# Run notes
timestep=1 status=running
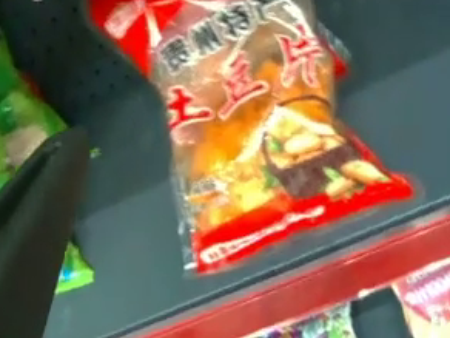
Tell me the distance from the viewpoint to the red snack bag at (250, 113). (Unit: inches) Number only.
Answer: 15.1
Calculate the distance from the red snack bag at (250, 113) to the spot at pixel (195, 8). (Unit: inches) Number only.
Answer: 3.7
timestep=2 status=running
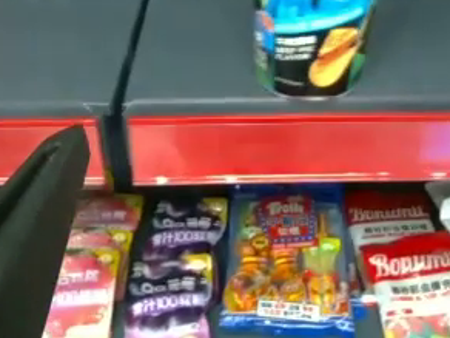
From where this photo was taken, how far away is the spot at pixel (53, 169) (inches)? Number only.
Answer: 4.2
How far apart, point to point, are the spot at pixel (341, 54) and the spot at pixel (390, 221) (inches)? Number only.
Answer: 19.4
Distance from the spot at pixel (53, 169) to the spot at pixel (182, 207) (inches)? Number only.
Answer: 25.5
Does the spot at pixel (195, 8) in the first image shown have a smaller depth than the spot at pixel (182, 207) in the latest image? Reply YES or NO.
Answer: YES
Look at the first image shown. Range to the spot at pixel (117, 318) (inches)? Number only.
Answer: 17.0
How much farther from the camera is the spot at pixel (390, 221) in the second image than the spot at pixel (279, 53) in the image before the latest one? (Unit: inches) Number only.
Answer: 13.0
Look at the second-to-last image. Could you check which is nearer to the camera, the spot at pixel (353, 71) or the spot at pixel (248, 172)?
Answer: spot at pixel (248, 172)
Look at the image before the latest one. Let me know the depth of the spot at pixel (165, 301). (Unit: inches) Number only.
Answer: 16.6
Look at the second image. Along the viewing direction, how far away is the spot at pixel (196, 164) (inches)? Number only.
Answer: 11.8
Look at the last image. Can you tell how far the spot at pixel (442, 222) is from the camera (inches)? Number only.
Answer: 26.7
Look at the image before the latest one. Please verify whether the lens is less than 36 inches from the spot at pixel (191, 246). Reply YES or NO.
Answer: YES
